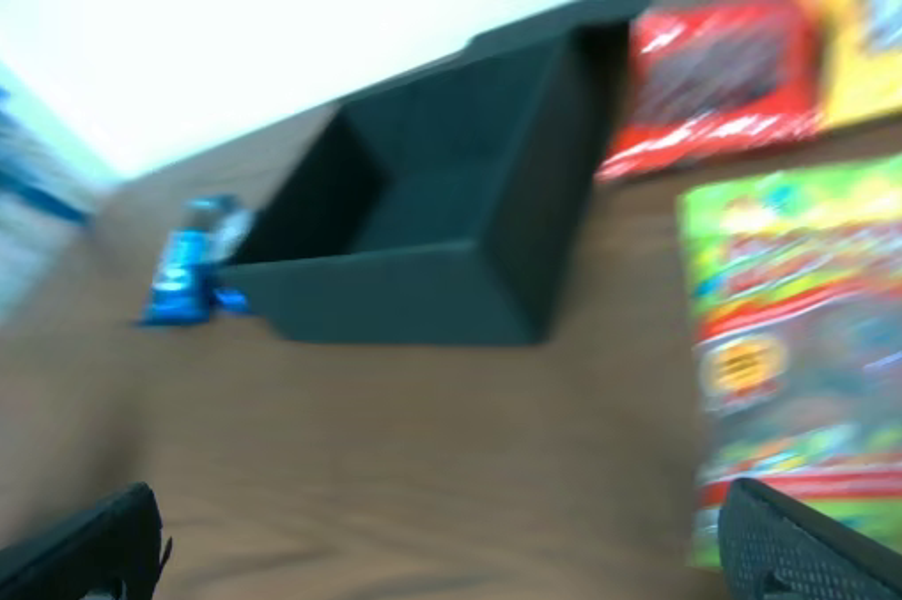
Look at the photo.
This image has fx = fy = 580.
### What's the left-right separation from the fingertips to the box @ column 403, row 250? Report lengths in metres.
0.014 metres to the left

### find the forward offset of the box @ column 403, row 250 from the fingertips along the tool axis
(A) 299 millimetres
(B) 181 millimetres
(B) 181 millimetres

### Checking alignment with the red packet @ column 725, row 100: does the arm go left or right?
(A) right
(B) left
(A) right

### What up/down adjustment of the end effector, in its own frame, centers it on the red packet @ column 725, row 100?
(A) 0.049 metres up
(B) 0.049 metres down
(A) 0.049 metres up

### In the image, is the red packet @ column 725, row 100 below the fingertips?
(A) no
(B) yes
(A) no

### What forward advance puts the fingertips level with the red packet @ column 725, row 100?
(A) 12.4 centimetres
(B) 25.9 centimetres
(B) 25.9 centimetres

